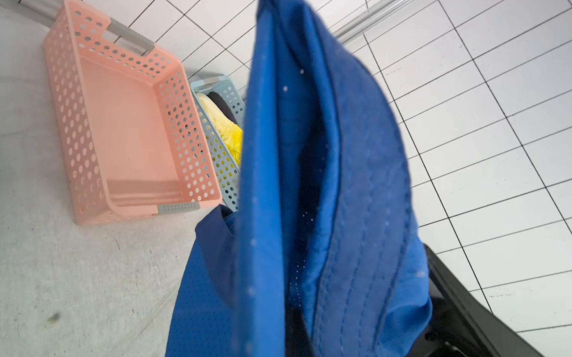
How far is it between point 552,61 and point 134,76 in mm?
795

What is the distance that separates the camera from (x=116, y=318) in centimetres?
31.9

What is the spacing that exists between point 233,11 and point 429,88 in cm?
45.4

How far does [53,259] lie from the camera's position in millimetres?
281

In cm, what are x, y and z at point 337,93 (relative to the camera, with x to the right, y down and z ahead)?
(1.3, -2.0, 6.7)

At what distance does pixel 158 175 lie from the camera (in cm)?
45.8

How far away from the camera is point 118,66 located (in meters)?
0.445

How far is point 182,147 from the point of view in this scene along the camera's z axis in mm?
494

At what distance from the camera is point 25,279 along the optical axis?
25.5 cm

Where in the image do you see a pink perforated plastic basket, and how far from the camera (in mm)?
(121, 122), 427 mm

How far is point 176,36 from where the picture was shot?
1.711 ft

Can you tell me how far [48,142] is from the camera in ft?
1.034

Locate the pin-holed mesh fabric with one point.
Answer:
(198,346)

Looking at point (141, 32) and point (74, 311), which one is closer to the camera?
point (74, 311)

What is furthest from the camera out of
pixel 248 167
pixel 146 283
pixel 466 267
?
pixel 466 267

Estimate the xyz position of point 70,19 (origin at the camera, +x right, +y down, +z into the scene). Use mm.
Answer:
(-278, -193, 317)

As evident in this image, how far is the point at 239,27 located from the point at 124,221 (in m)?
0.439

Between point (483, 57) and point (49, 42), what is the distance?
30.71 inches

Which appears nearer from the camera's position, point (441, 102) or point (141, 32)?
point (141, 32)
